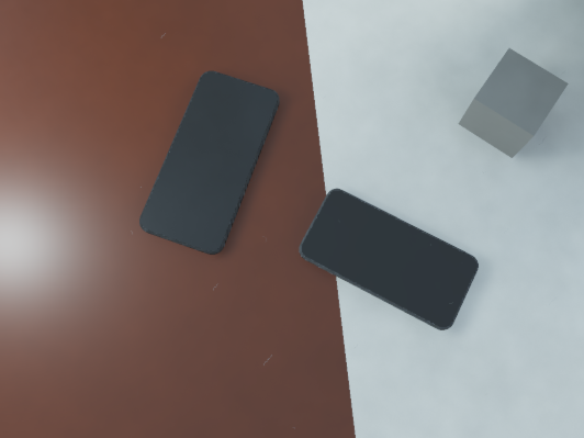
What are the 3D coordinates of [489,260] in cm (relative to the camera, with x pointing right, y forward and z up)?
(16.9, 52.4, -3.6)

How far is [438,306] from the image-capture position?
50.9cm

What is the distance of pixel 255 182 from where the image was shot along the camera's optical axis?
0.546 metres

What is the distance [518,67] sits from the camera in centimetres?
50.2

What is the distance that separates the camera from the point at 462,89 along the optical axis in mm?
560

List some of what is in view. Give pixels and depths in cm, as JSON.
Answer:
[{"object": "phone", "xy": [210, 163], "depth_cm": 54.3}, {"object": "cube", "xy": [513, 103], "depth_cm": 49.5}]

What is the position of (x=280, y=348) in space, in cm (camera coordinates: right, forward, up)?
(-0.9, 51.4, -10.7)

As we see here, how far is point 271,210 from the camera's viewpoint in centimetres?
54.0

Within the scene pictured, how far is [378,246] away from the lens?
1.711 ft

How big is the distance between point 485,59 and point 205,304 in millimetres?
340

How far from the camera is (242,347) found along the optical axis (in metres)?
0.515

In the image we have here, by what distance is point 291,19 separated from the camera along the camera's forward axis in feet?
1.907

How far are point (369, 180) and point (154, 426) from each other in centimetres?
27.1
